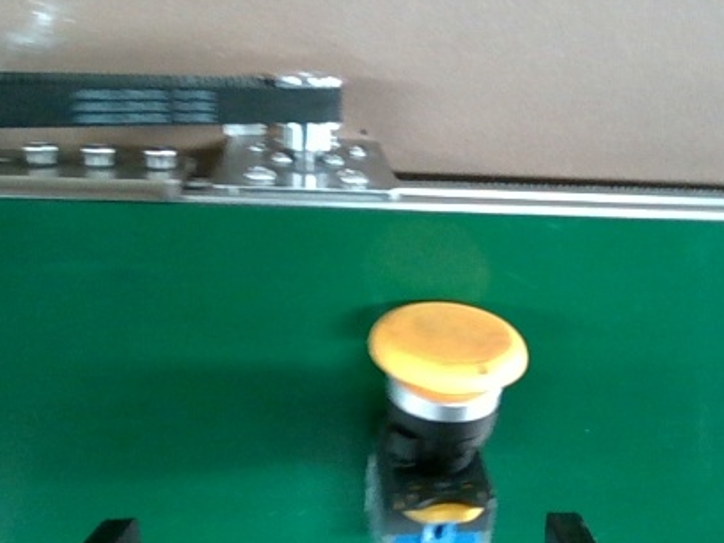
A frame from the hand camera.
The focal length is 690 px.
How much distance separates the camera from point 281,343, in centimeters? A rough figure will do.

19 centimeters

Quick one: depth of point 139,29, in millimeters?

221 millimeters

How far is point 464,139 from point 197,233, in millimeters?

110 millimeters

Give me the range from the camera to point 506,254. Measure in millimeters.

186 millimeters

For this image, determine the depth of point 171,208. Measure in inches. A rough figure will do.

7 inches

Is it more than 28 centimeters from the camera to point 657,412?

No

